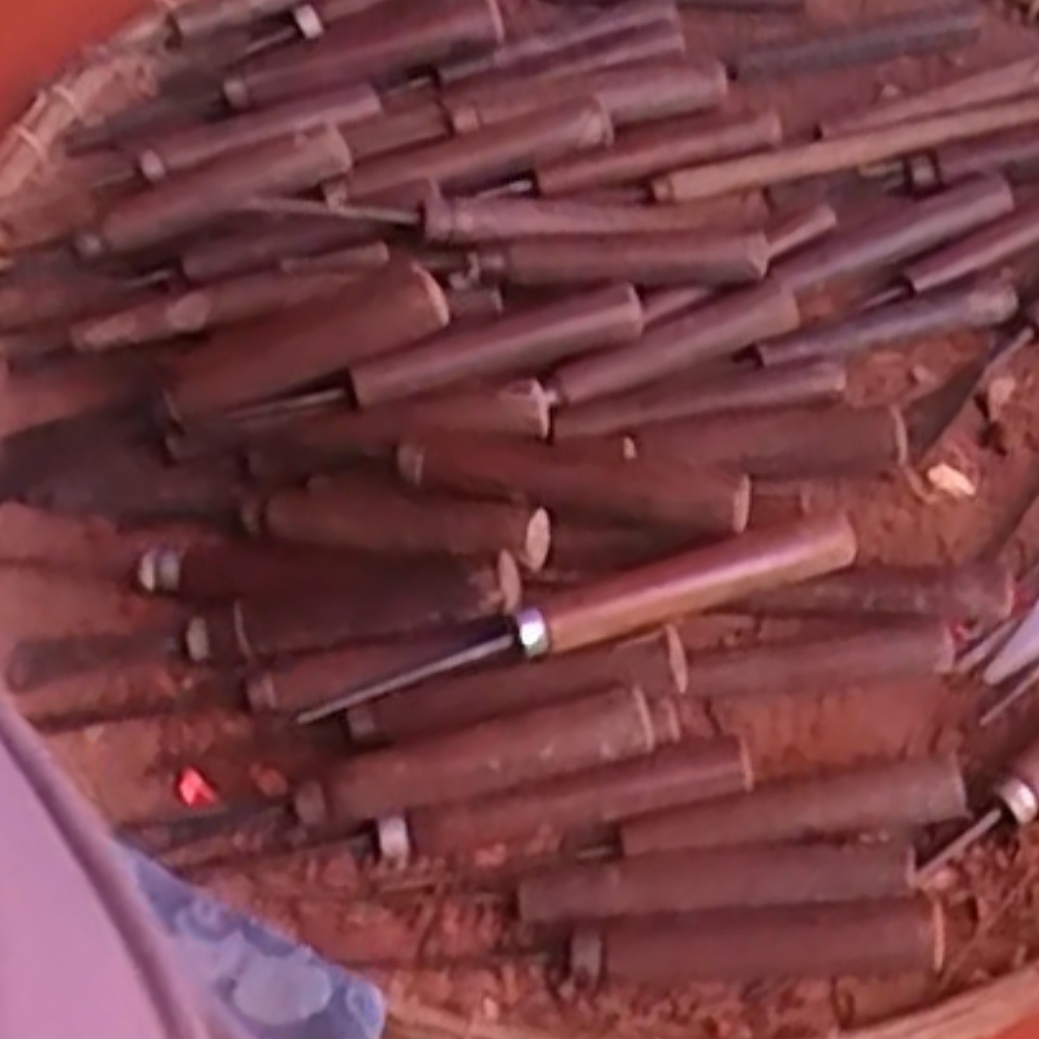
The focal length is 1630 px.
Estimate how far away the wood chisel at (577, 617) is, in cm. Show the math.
Edges: (300, 712), (857, 543)
Actual span: about 18.4 cm
Span in pixels = sqrt((857 - 300)^2 + (712 - 543)^2) = 582 px
Distance from the camera = focal length * actual span / span in pixels = 1630 * 18.4 / 582 = 51.5 cm
